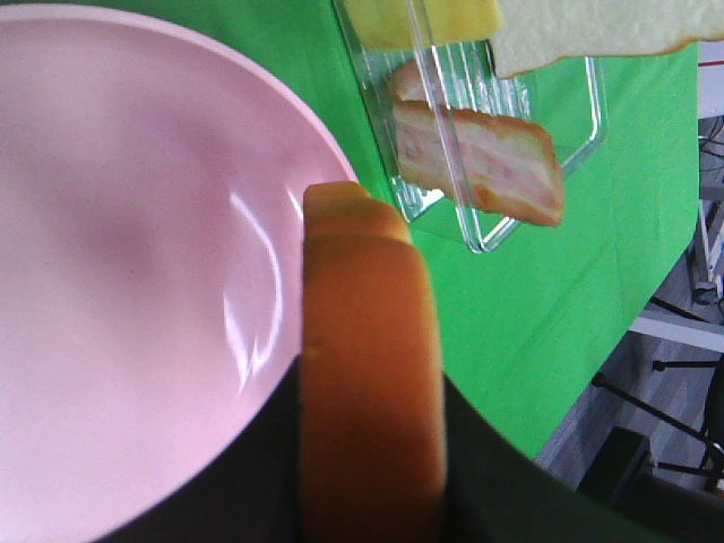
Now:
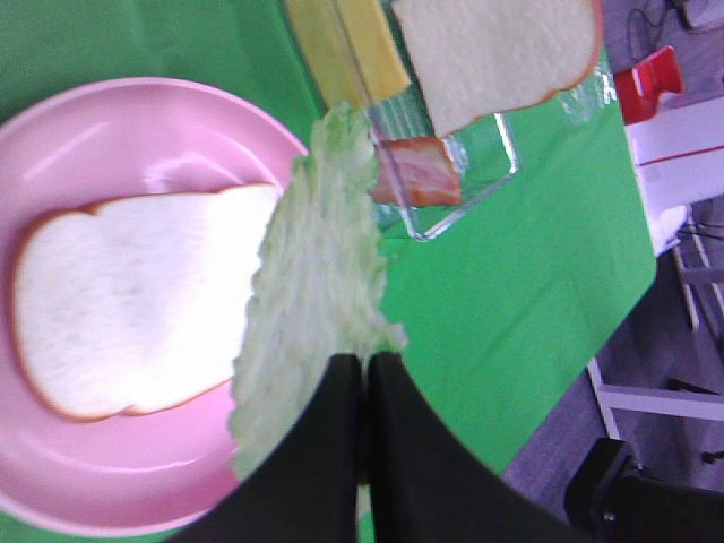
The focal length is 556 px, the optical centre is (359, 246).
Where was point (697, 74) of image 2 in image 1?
out of view
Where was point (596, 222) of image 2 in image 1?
[650, 178]
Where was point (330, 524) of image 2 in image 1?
on the gripper
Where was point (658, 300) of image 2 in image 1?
hidden
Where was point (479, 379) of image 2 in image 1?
[506, 386]
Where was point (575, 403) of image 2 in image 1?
hidden
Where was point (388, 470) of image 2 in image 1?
on the gripper
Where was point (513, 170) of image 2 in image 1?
[593, 136]
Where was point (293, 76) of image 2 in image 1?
out of view
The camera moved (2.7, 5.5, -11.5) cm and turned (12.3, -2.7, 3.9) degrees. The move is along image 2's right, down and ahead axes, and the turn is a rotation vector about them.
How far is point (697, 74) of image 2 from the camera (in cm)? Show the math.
Match in image 1: out of view, so can't triangulate
Depth ≈ 290.2 cm
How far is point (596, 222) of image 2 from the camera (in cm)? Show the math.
Match in image 1: (650, 178)
Lens distortion: small
Without the rotation = (650, 178) rotated by (-12.3, 2.7, -3.9) degrees = (681, 277)
Parallax in x = 681 − 596 = 85 px
Pixels from centre = 681 − 359 = 322 px
Depth = (focal length × move right − pixels from centre × move ahead) ÷ parallax = (556 × 2.7 − 322 × (-11.5)) ÷ 85 = (1501.2 − (-3703)) ÷ 85 = 5204.2 ÷ 85 = 61.2 cm
